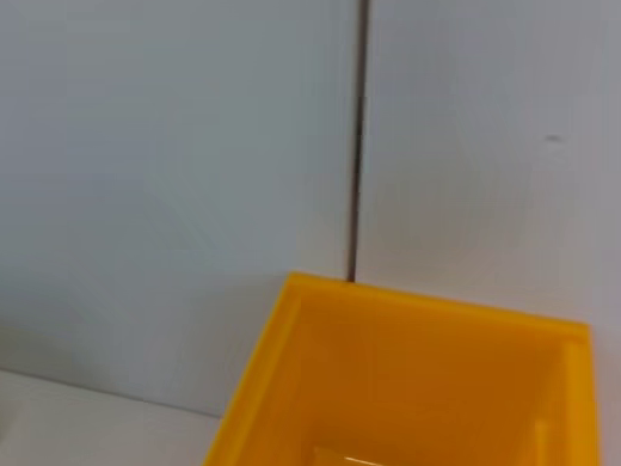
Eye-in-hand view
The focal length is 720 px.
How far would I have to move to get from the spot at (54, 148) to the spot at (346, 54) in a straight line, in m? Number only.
0.155

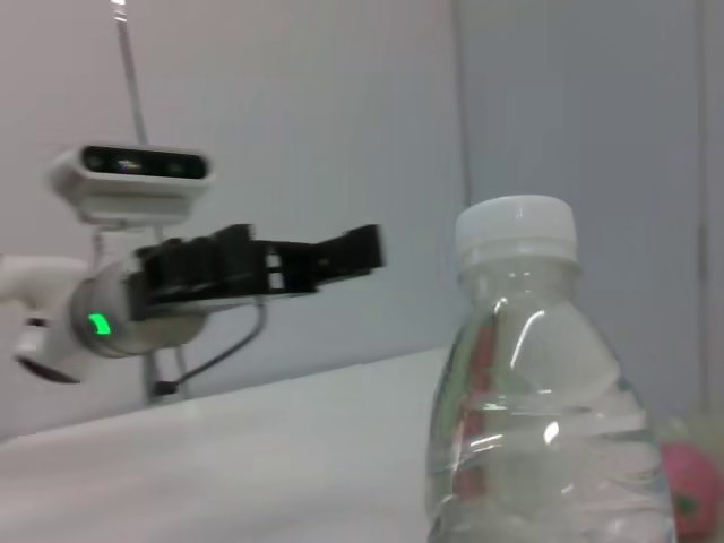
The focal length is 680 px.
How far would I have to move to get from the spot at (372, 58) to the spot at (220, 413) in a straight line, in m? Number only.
0.467

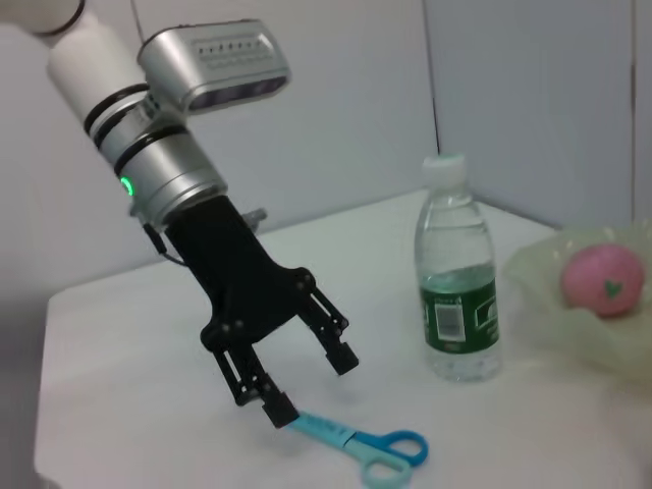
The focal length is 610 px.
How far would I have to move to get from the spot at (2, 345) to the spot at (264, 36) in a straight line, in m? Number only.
0.608

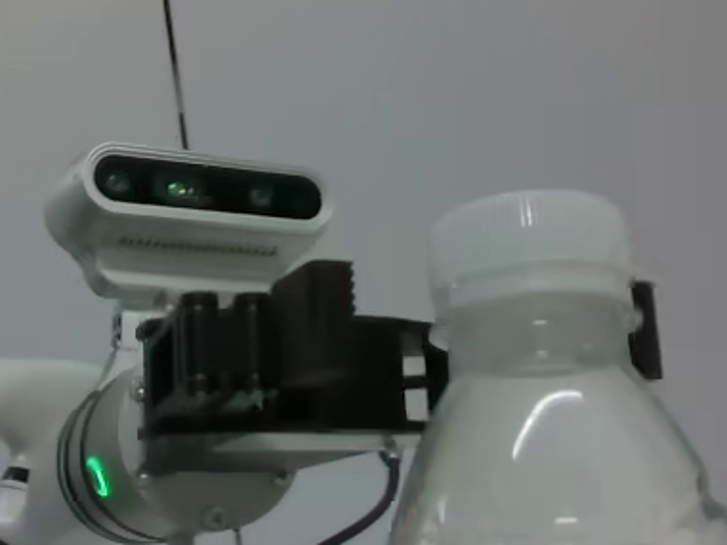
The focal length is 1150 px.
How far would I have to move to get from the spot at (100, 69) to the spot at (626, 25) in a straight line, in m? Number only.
0.354

